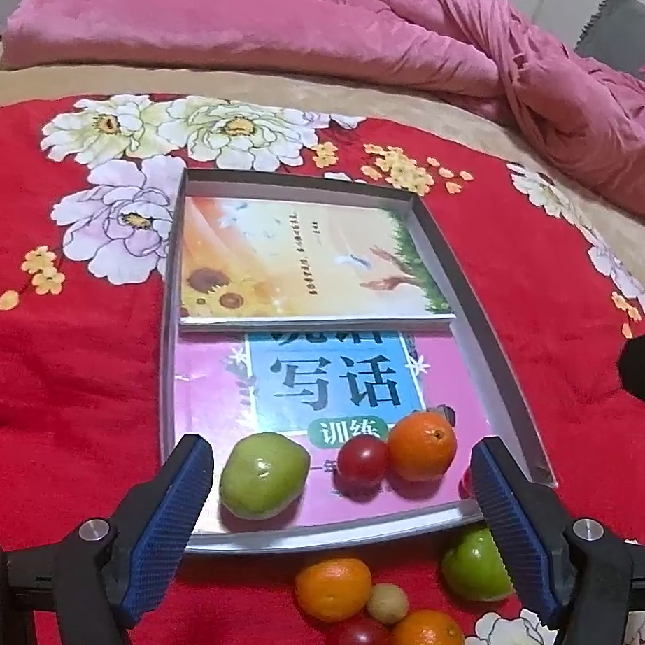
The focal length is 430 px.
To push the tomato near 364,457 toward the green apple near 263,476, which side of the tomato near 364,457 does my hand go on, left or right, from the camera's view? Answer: Right
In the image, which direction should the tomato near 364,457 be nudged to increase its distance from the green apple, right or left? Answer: Right
